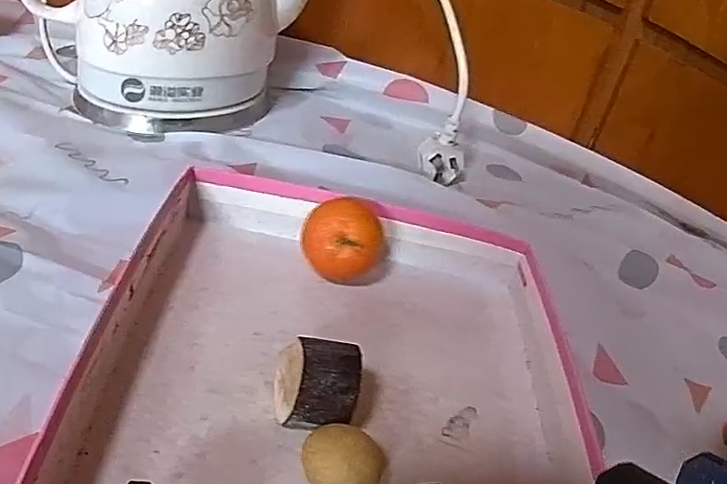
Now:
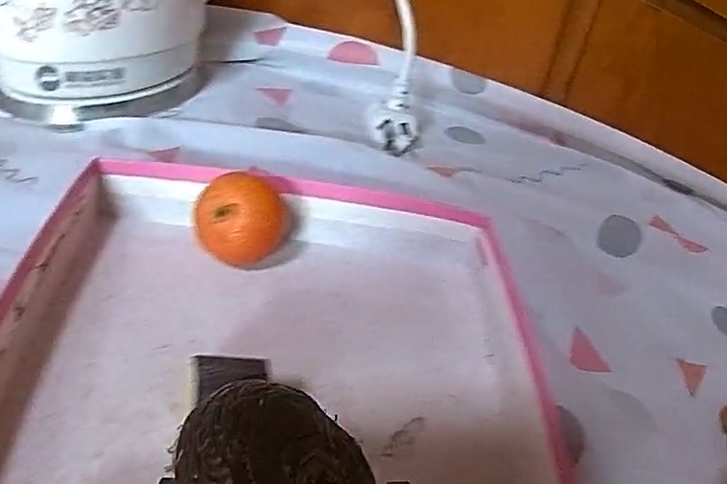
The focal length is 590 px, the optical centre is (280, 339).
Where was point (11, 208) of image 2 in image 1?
[107, 204]
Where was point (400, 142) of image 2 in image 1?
[448, 175]
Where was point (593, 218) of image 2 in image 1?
[616, 252]
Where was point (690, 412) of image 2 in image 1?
[696, 424]
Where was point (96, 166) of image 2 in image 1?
[192, 174]
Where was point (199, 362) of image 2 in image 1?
[303, 345]
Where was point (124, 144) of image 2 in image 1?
[206, 156]
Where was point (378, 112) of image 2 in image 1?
[430, 146]
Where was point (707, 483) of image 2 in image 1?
out of view
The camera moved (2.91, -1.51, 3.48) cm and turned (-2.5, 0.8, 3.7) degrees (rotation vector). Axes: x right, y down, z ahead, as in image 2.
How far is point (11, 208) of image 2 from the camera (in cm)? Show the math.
Same point in image 1: (107, 204)
Lens distortion: too large to triangulate
Depth by eye ≈ 26.4 cm
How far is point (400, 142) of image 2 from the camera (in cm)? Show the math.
Same point in image 1: (448, 175)
Lens distortion: too large to triangulate
Depth by eye ≈ 35.9 cm
